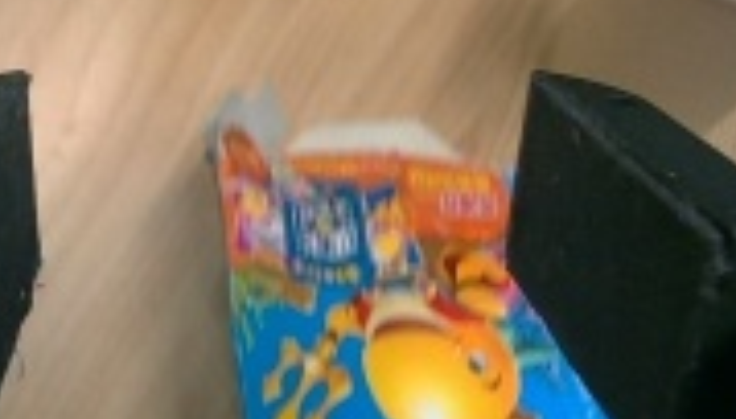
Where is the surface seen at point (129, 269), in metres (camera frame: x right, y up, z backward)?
(-0.069, -0.017, -0.251)

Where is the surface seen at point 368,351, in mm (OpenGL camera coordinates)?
(-1, -35, -228)

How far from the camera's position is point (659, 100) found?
0.928ft

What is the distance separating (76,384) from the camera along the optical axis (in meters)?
0.230

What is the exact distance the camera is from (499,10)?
1.105 ft

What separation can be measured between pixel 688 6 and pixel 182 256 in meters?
0.153

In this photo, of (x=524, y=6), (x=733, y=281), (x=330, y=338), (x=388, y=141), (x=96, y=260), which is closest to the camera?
(x=733, y=281)

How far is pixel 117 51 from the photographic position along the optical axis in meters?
0.291

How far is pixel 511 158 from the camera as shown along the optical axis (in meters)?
0.302

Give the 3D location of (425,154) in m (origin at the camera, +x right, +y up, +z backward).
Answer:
(0.017, 0.018, -0.294)

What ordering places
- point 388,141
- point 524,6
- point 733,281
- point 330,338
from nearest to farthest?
point 733,281 → point 330,338 → point 388,141 → point 524,6

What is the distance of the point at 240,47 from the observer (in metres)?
0.303

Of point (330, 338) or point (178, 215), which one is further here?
point (178, 215)

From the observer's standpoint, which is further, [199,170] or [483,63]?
[483,63]

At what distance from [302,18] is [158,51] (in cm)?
5.4

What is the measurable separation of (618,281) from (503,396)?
0.145m

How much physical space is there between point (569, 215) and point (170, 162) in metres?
0.187

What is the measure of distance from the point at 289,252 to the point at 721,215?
6.12 inches

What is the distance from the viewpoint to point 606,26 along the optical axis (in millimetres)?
279

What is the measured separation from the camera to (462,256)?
0.840 feet

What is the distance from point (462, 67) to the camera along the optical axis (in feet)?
1.044

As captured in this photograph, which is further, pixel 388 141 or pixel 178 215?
pixel 388 141

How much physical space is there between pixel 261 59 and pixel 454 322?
0.116 meters
